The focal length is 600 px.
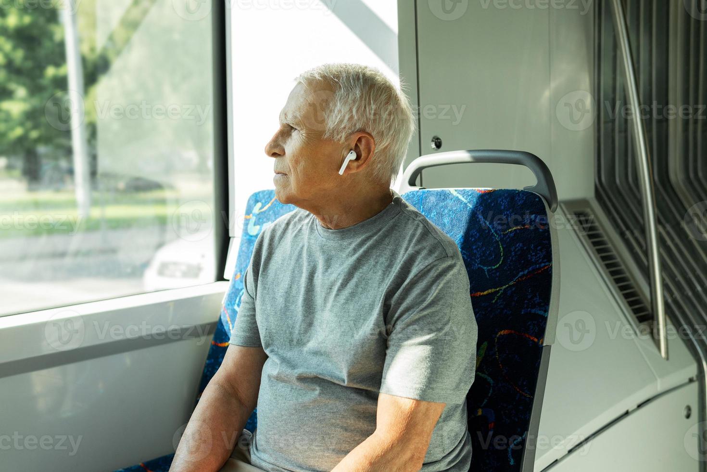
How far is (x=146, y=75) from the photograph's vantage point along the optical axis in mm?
2320

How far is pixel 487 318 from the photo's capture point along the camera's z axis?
126cm

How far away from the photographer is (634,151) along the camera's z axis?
2424 millimetres

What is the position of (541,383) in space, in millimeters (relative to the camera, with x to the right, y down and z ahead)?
(361, 284, 1159)

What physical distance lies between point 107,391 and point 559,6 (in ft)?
6.25

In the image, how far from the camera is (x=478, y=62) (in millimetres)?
1909

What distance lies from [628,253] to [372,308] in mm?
1474

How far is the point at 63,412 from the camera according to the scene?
62.6 inches

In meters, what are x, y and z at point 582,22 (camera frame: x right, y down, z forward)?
(0.83, -0.77, 2.18)

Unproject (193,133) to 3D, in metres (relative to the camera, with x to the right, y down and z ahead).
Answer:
(-0.60, -0.38, 2.24)

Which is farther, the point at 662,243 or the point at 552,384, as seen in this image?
the point at 662,243

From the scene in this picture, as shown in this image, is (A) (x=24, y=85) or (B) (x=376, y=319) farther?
(A) (x=24, y=85)

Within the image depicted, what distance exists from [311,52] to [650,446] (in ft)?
5.35

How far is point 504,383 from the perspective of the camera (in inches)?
47.0

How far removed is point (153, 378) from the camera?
70.2 inches

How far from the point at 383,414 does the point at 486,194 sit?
0.54m

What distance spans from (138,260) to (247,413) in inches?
41.0

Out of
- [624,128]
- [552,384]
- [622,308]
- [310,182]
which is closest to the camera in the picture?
[310,182]

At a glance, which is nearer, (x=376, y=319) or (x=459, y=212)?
(x=376, y=319)

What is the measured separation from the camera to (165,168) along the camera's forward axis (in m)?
2.37

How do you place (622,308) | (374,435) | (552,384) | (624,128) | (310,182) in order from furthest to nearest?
1. (624,128)
2. (622,308)
3. (552,384)
4. (310,182)
5. (374,435)

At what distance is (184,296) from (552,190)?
1.17 metres

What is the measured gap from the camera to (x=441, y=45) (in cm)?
179
